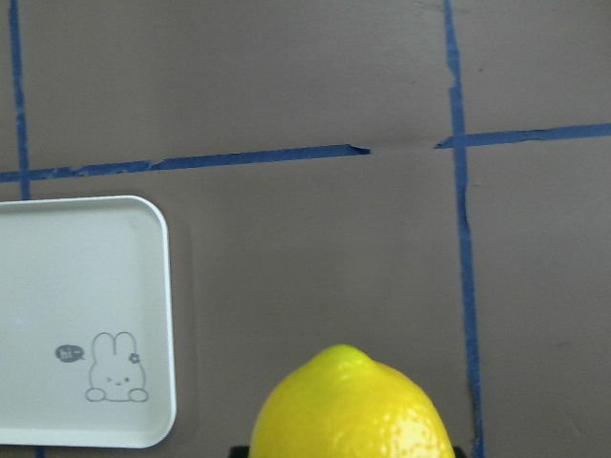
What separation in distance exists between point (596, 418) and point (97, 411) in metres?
0.430

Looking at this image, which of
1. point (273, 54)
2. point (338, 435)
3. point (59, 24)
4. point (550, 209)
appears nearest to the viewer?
point (338, 435)

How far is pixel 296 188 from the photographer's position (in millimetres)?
386

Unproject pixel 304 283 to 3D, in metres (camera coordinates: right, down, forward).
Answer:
(-0.002, 0.049, 0.385)

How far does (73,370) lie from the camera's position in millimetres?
410

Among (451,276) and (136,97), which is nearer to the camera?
(451,276)

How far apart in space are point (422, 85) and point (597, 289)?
21.9 centimetres

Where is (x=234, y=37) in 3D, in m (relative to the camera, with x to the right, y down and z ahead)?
(-0.064, -0.169, 0.392)

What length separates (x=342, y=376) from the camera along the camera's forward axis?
0.143m

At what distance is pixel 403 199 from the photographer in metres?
0.374

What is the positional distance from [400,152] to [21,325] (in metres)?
0.386

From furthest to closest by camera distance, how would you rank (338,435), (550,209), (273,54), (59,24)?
1. (59,24)
2. (273,54)
3. (550,209)
4. (338,435)

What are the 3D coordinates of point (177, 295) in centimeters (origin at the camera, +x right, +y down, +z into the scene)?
(-11.7, 6.1, 39.9)

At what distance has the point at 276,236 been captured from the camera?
0.388 meters

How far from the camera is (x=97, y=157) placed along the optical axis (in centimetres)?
40.9

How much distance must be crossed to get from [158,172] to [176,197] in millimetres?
29

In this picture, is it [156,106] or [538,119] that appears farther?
[156,106]

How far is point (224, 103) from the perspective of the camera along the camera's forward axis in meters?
0.394

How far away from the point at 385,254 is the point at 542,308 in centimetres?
13.4

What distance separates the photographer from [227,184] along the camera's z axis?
15.49 inches

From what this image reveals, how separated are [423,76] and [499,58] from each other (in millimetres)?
63

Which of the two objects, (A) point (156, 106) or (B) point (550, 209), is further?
(A) point (156, 106)

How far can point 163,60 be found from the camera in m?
0.401
